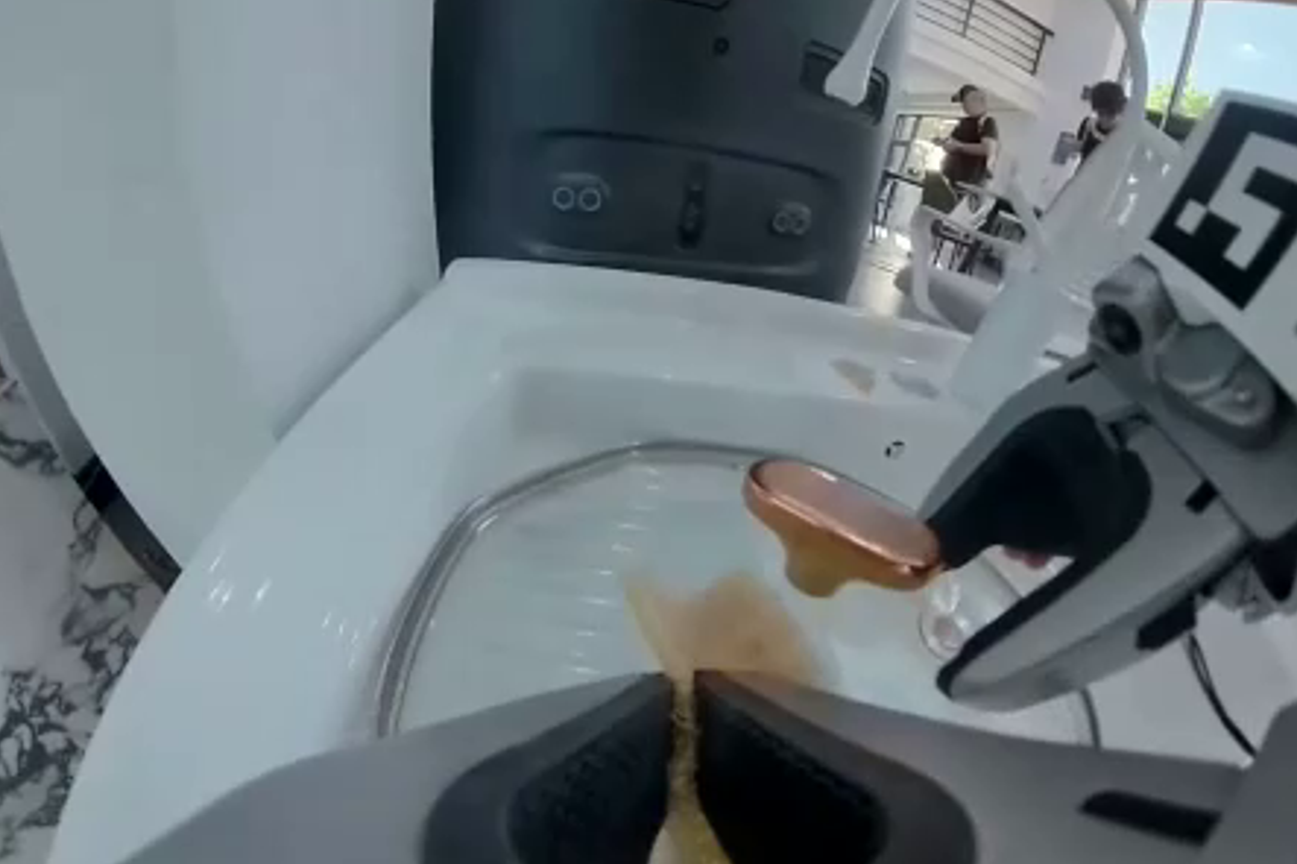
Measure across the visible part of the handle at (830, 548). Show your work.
Physical size ≈ 4.3 cm
Edge pixels: (809, 592), (861, 487)
Apparent size = sqrt((861 - 809)^2 + (592 - 487)^2) = 117 px
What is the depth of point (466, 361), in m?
0.250
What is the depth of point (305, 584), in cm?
12.3
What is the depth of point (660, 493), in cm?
26.7
